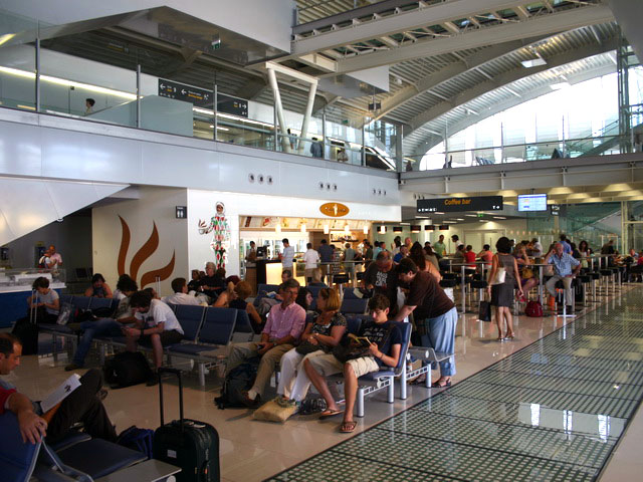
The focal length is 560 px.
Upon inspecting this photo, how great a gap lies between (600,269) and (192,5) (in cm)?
1301

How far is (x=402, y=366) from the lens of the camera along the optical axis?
567 centimetres

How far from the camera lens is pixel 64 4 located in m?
11.5

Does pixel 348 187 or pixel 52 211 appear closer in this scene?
pixel 52 211

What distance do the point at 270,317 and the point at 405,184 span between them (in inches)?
621

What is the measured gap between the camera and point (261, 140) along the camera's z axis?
15484 millimetres

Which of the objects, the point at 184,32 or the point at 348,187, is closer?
the point at 184,32

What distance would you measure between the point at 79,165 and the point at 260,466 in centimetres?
894

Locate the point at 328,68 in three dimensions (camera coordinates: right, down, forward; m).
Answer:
(0.21, -5.51, 17.83)

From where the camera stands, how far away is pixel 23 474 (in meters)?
2.67

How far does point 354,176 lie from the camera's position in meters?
18.9

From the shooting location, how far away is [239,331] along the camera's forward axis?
292 inches

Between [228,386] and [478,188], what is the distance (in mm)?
15530

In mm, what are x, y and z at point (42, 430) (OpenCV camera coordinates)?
(-1346, 914, 2693)

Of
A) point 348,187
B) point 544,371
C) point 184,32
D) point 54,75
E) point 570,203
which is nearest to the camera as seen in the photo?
point 544,371

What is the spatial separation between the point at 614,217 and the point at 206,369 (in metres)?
27.0

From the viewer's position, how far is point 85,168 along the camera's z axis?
1130 centimetres

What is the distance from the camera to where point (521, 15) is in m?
14.1

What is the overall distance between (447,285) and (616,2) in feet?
24.4

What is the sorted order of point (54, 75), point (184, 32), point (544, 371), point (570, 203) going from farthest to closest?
point (570, 203) → point (184, 32) → point (54, 75) → point (544, 371)

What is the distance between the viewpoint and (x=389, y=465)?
4062 millimetres

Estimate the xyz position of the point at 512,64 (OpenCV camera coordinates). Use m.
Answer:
(10.31, -9.50, 30.05)
